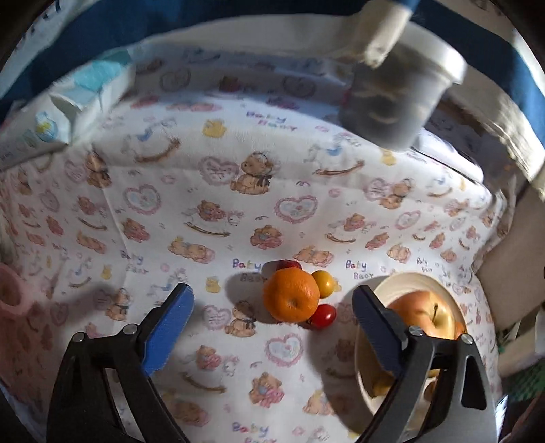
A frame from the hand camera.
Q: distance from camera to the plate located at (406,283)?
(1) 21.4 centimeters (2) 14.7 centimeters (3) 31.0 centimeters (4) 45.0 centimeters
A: (1) 21.4 centimeters
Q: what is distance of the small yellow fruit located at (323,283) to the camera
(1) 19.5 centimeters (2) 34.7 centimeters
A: (1) 19.5 centimeters
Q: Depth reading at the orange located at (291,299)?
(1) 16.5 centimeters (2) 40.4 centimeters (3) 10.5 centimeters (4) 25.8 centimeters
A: (1) 16.5 centimeters
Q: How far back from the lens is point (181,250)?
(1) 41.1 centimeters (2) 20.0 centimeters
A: (2) 20.0 centimeters
